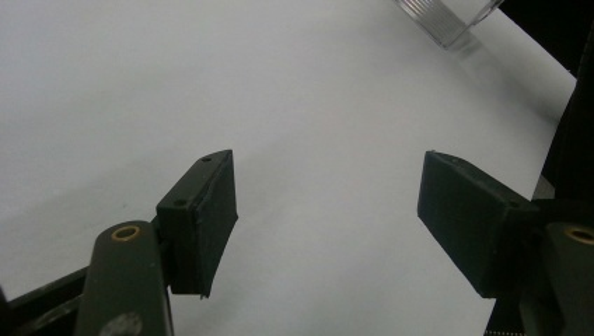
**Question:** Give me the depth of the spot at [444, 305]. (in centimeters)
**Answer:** 18.5 centimeters

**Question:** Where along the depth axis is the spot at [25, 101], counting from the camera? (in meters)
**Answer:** 0.146 meters

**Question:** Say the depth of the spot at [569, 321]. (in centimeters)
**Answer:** 5.1 centimeters

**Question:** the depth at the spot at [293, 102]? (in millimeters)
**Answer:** 213 millimeters

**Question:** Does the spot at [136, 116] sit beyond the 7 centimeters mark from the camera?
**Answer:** Yep

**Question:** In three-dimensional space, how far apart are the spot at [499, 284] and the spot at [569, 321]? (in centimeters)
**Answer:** 2.5 centimeters

